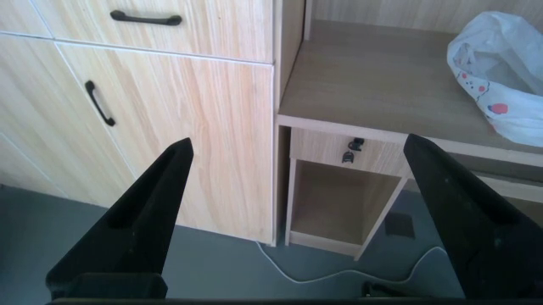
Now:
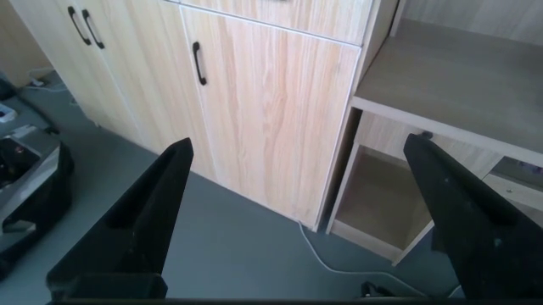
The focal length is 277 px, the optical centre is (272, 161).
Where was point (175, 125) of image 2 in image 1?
[94, 171]
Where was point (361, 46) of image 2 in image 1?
[272, 63]
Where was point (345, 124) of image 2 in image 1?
[277, 142]
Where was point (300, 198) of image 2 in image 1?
[251, 220]
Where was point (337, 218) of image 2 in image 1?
[292, 229]
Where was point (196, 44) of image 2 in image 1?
[89, 83]
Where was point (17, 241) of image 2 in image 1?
out of view
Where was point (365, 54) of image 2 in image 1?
[279, 70]
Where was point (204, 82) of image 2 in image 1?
[111, 123]
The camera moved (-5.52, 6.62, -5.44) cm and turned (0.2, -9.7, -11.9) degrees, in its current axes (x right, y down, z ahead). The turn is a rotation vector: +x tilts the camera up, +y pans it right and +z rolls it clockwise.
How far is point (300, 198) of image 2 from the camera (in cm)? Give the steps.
Match in image 1: (251, 220)
Lens distortion: small
Without the rotation = (251, 220) rotated by (-0.2, 9.7, 11.9) degrees = (286, 220)
Parallax in y = 220 − 198 = 22 px
Pixels from centre = 220 − 161 = 59 px
Depth = (focal length × move down − pixels from centre × move ahead) ÷ parallax = (277 × 6.62 − 59 × (-5.44)) ÷ 22 = (1833.74 − (-320.96)) ÷ 22 = 2154.7 ÷ 22 = 97.9 cm
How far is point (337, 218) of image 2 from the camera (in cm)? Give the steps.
Match in image 1: (292, 229)
Lens distortion: small
Without the rotation = (292, 229) rotated by (-0.2, 9.7, 11.9) degrees = (325, 239)
Parallax in y = 239 − 218 = 21 px
Pixels from centre = 239 − 161 = 78 px
Depth = (focal length × move down − pixels from centre × move ahead) ÷ parallax = (277 × 6.62 − 78 × (-5.44)) ÷ 21 = (1833.74 − (-424.32)) ÷ 21 = 2258.06 ÷ 21 = 107.5 cm
